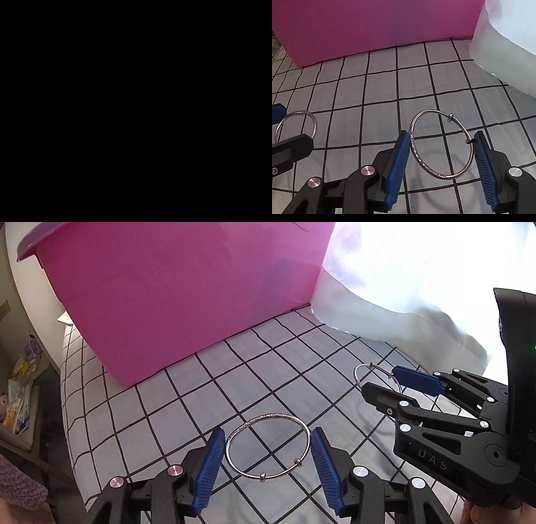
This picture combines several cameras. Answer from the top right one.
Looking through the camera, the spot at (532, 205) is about 49 millimetres away.
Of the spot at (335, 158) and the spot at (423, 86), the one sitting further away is the spot at (423, 86).
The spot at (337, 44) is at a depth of 244 millimetres.
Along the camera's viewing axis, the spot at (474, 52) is 221 millimetres out.
